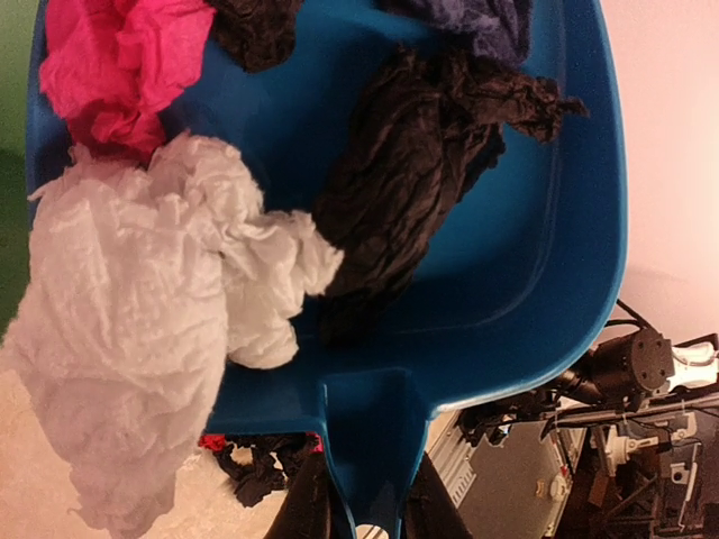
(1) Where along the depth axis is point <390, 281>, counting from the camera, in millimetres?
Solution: 107 mm
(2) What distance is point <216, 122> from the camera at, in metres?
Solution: 0.118 m
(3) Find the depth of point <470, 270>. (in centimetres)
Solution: 12.8 cm
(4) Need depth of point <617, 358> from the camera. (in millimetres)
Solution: 304 mm
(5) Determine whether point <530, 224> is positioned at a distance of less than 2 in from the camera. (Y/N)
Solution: N
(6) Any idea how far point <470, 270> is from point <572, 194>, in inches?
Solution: 1.8 in
